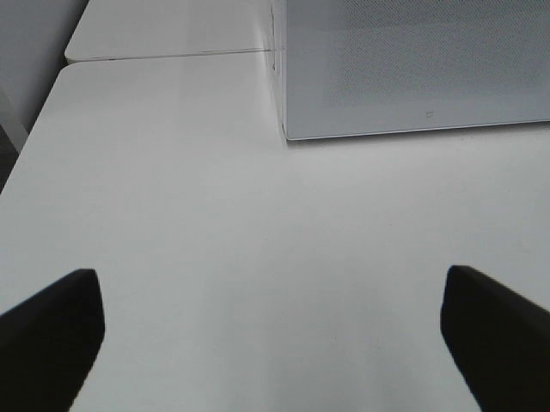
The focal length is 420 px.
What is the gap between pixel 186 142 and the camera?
55.6 cm

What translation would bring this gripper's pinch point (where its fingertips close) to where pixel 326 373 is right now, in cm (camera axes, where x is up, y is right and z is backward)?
(-12.2, 4.3, -23.0)

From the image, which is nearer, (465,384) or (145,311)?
(465,384)

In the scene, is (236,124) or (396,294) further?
(236,124)

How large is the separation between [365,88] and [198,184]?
0.730 feet

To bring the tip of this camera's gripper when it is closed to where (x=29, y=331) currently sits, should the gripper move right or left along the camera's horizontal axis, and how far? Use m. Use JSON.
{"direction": "left", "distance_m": 0.049}

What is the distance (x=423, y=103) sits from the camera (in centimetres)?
50.0

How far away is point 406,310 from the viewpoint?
384mm

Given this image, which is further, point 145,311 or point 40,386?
point 145,311

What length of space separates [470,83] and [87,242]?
457 millimetres

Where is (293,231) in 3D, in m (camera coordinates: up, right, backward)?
(-0.047, 0.021, -0.450)

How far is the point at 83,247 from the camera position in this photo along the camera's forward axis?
0.451m

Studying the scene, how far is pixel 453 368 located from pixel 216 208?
27.7cm

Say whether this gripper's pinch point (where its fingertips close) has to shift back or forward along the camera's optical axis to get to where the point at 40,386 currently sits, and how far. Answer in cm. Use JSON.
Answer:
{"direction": "back", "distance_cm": 3.0}

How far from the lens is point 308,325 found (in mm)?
379

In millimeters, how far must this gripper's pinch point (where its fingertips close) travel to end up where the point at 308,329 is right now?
274

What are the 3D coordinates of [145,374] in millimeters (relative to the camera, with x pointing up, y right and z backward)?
(-157, -107, -358)

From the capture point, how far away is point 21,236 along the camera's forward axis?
18.34 inches

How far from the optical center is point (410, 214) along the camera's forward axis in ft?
1.498

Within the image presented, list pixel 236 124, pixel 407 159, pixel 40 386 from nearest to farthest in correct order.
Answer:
1. pixel 40 386
2. pixel 407 159
3. pixel 236 124

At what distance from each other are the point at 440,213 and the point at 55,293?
42.3cm

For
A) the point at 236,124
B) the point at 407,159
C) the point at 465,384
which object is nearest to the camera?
the point at 465,384

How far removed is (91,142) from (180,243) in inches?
8.70

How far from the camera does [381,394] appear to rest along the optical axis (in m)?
0.337

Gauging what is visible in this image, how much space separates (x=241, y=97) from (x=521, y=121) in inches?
14.43

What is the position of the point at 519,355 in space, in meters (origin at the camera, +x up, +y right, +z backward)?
(-0.035, 0.051, -0.089)

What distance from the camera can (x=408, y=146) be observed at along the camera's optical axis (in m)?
0.527
